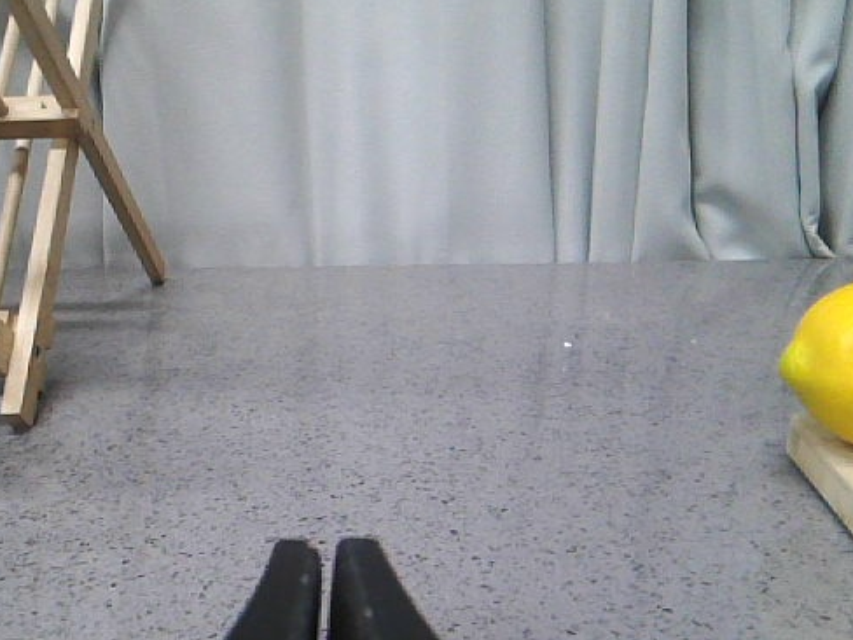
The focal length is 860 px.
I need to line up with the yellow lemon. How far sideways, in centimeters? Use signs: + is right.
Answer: 17.7
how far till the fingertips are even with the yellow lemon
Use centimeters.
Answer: 17.9
